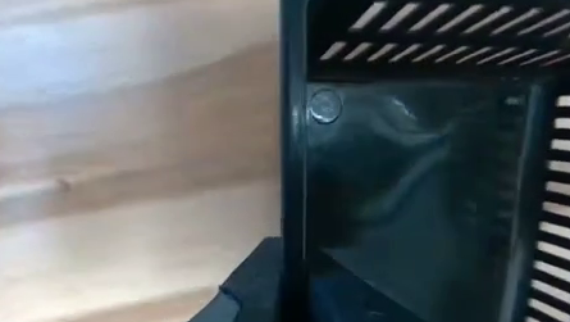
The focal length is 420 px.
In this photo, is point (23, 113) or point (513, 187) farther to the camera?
point (513, 187)

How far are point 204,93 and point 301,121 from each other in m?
0.059

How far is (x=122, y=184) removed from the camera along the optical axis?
0.130 metres

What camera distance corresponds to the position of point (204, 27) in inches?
5.06

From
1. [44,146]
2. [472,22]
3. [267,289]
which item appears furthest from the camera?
[44,146]

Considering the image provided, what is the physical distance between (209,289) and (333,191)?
0.055 m

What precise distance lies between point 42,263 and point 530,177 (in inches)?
6.71

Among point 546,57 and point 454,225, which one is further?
point 454,225

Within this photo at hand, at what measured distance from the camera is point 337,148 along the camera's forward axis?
5.45 inches

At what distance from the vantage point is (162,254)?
137 mm

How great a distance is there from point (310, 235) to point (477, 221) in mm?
61

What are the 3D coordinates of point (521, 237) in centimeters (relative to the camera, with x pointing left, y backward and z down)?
(-8.6, -15.5, 2.8)

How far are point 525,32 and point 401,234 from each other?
72 mm

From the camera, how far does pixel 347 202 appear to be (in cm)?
14.2

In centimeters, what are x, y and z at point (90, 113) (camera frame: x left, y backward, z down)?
(6.1, -12.6, -1.5)

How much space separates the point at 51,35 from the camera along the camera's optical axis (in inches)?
4.73

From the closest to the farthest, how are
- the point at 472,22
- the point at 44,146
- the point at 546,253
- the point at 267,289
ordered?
the point at 267,289 → the point at 472,22 → the point at 44,146 → the point at 546,253

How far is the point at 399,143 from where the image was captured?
14.3cm

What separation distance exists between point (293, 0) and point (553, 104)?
11.4cm

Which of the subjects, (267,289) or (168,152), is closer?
(267,289)

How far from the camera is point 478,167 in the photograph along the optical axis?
15.0cm

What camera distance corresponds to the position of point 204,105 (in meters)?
0.132

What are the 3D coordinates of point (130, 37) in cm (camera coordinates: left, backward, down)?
(4.7, -12.5, -3.7)
